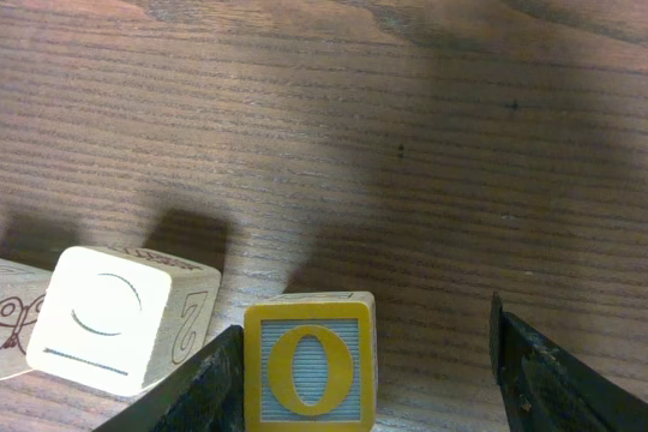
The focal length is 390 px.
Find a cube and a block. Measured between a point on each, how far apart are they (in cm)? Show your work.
Cube: at (15, 282), depth ≈ 10.6 cm
Block: at (309, 330), depth ≈ 9.0 cm
Gap across the image ≈ 8.3 cm
Depth gap = 10.6 − 9.0 = 1.6 cm
Total distance = √(gap across the image² + depth gap²) = √(8.3² + 1.6²) = 8.5 cm
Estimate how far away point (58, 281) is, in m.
0.094
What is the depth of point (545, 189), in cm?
11.9
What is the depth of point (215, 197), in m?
0.125
